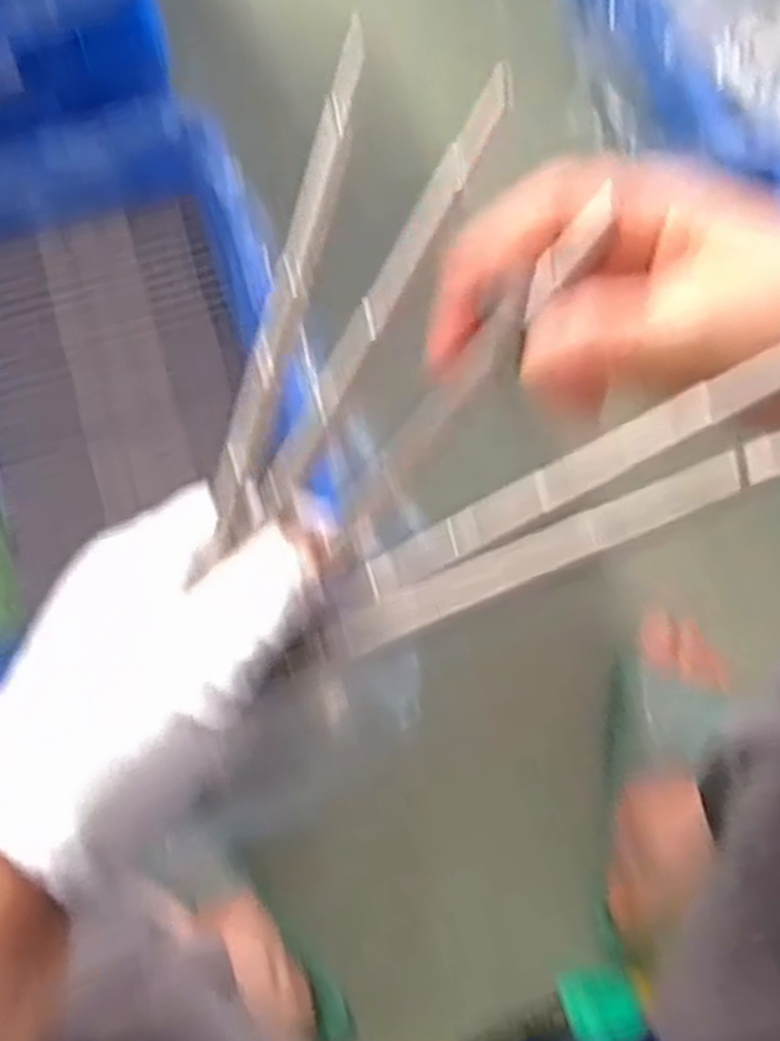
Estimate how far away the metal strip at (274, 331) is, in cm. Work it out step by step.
Edges: (361, 30), (209, 567)
Actual size ~ 15.5 cm
Apparent size = sqrt((361 - 209)**2 + (567 - 30)**2) = 558 px
Focal length ~ 970 px
Depth = focal length * actual size / apparent size = 970 * 15.5 / 558 = 26.9 cm
